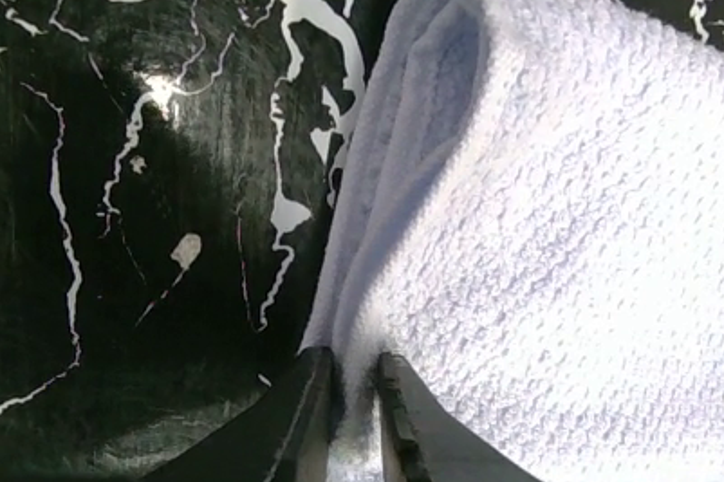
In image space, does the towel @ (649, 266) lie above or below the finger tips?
above
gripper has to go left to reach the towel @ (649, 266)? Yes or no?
no
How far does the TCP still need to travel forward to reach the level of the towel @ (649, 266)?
29 mm
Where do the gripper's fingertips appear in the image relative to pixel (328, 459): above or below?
above
